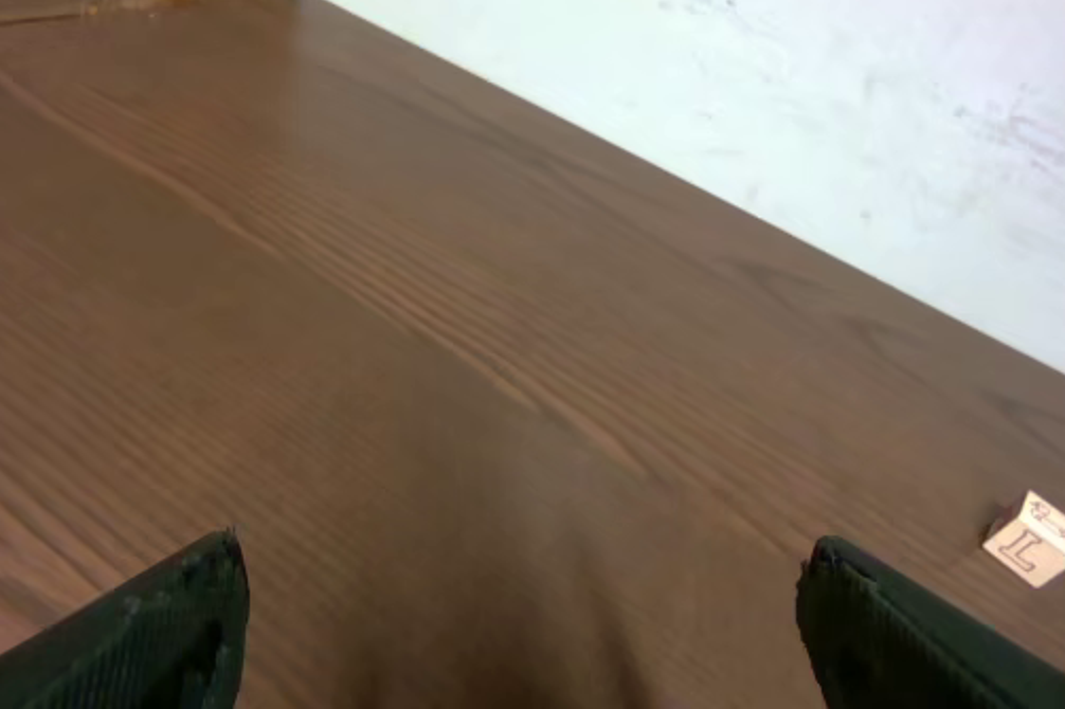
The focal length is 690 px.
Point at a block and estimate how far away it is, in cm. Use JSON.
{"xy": [1036, 538], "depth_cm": 33.8}
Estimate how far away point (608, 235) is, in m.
0.489
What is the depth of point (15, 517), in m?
0.227
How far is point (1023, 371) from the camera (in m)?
0.520
